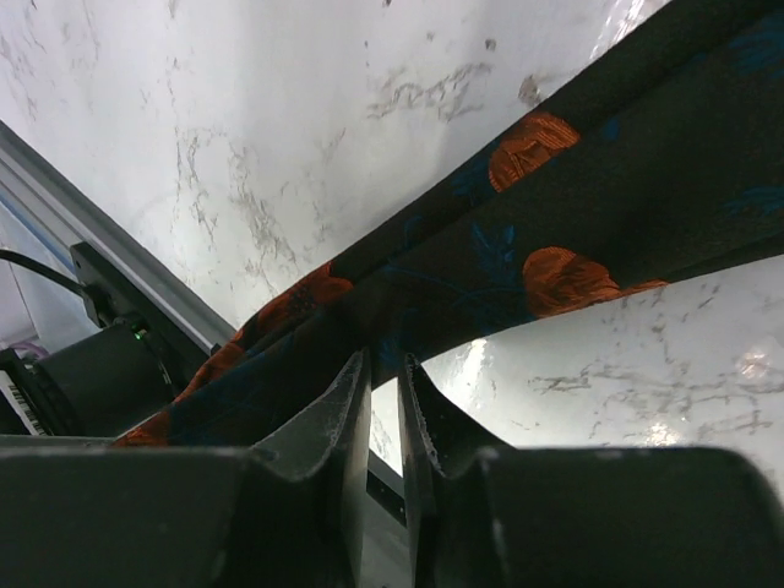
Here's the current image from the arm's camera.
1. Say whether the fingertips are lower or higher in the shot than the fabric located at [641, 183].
lower
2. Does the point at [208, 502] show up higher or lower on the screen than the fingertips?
lower
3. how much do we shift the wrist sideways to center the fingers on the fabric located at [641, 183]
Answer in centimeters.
5.0 centimeters to the right
